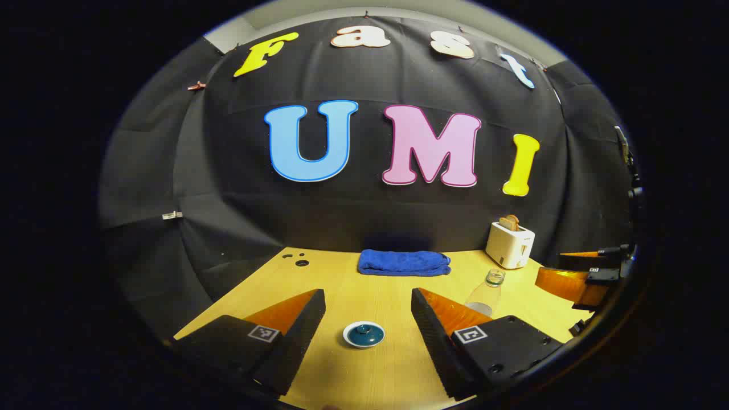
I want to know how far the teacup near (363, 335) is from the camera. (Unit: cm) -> ~27.2 centimetres
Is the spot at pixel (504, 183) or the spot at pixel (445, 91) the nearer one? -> the spot at pixel (445, 91)
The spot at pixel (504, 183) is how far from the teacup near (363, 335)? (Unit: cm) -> ~75.1 centimetres
